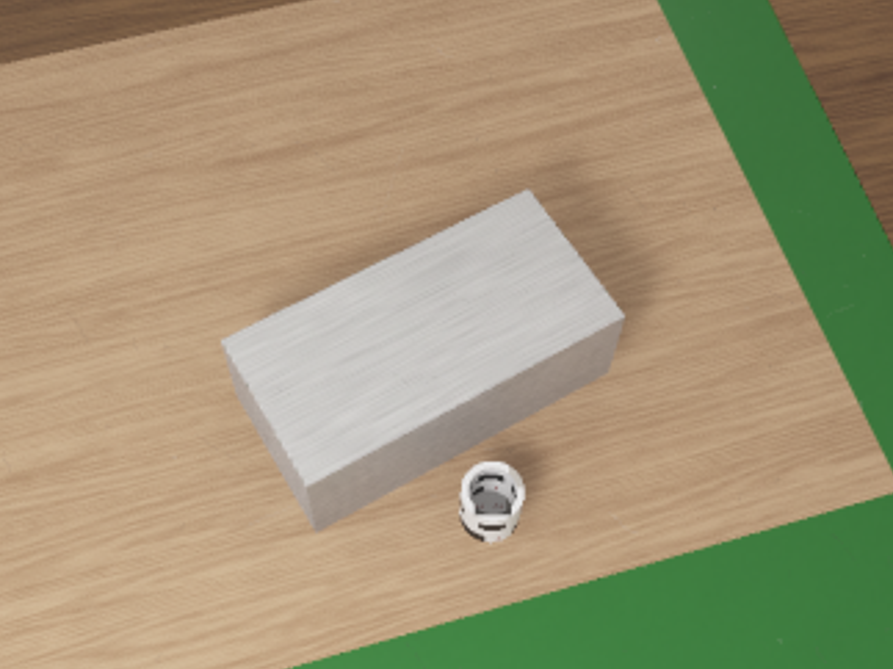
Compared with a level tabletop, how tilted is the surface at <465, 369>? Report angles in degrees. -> 0
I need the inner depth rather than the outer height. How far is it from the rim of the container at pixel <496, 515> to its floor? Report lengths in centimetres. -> 3.2
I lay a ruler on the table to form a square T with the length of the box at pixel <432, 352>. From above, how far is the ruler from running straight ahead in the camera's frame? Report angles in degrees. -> 31
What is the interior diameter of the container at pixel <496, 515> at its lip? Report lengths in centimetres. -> 2.5
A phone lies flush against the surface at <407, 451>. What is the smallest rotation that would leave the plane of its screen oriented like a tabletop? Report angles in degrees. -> 90
